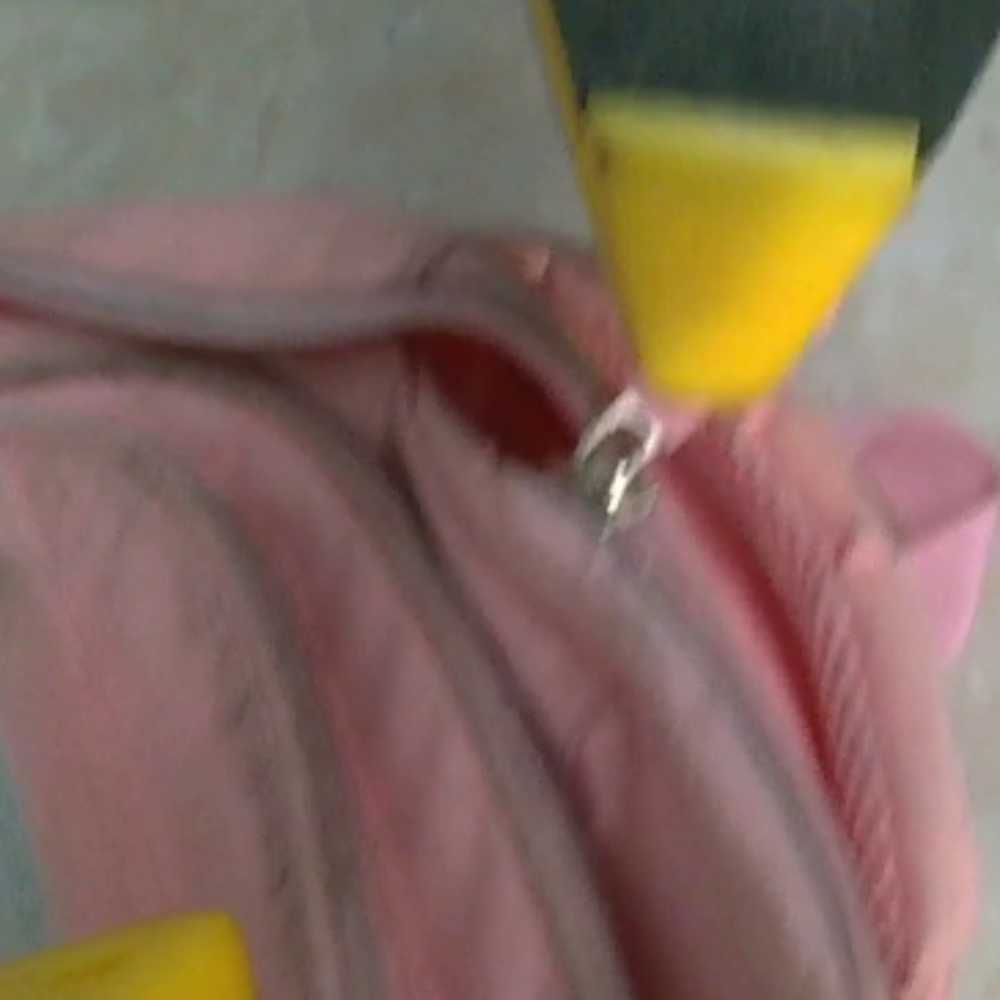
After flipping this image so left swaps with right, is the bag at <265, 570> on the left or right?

right

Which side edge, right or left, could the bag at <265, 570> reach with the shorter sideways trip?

left

